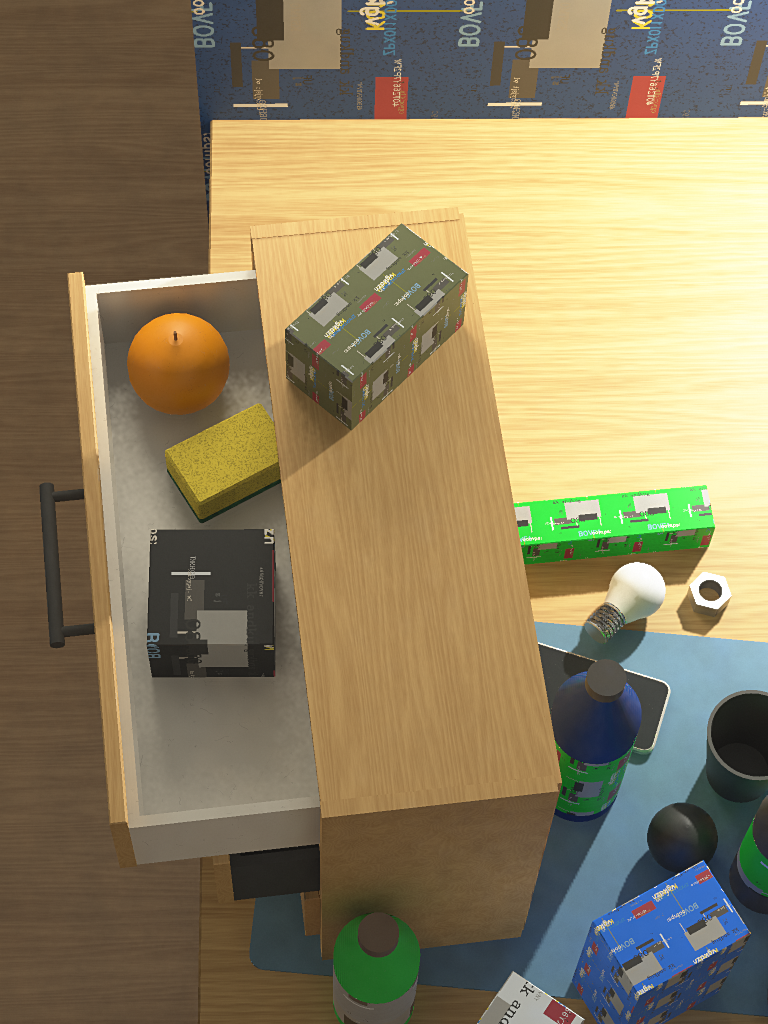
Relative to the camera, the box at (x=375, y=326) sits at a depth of 163 cm.
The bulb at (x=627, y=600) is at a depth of 194 cm.
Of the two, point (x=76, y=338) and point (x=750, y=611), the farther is point (x=750, y=611).
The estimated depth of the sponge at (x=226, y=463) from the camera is 174 cm.
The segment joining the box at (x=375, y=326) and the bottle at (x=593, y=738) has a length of 37 cm.
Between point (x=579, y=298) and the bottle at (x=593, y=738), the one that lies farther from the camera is point (x=579, y=298).
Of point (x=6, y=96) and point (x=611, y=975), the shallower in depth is point (x=611, y=975).
